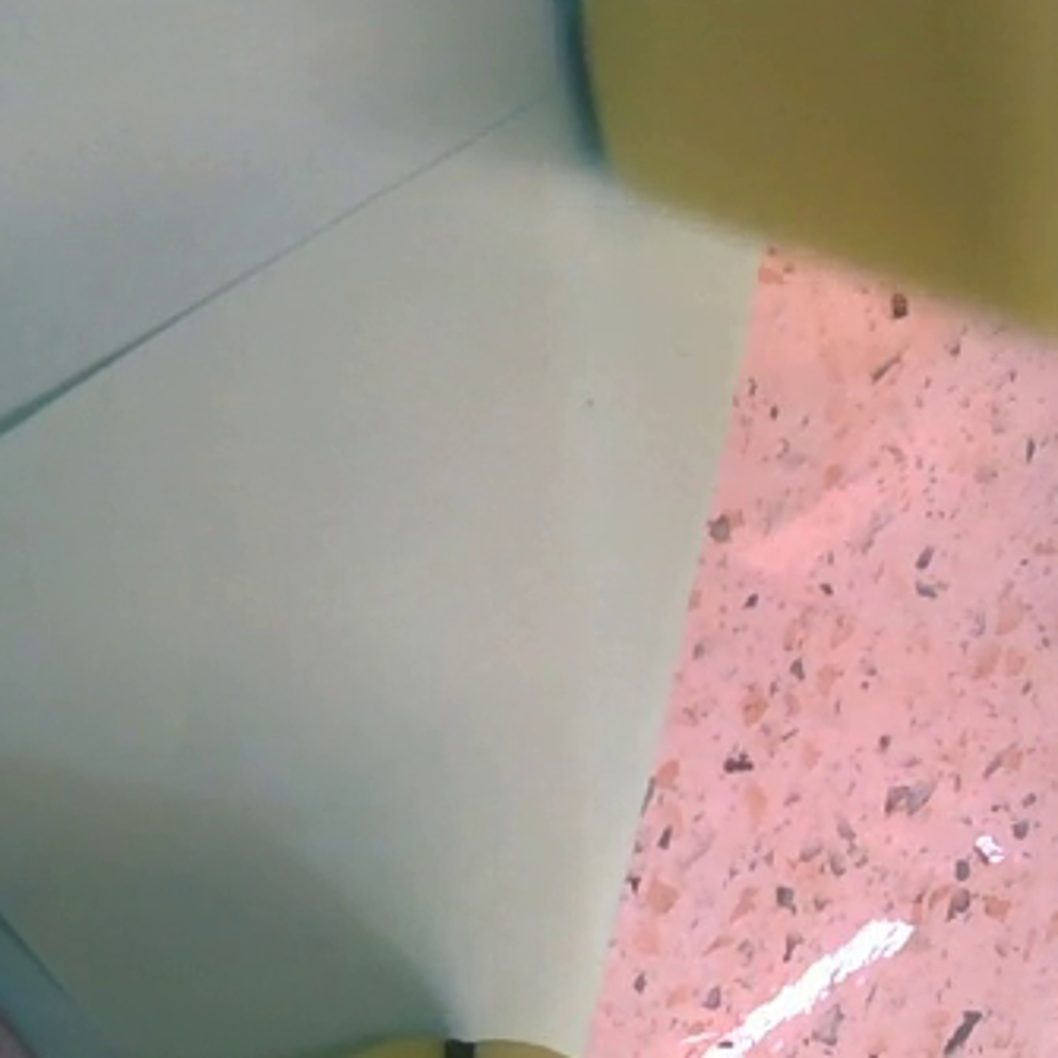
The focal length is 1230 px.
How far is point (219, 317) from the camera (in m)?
0.076
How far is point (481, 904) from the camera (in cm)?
9.3
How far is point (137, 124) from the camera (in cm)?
7.2
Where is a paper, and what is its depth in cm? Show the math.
Position in the image: (263, 667)
Endpoints: (15, 924), (716, 456)
Size in pixels = √((716 − 15)² + (924 − 456)²) = 843 px
Actual size ≈ 6.1 cm
Depth = focal length × actual size ÷ size in pixels = 1230 × 6.1 ÷ 843 = 8.9 cm
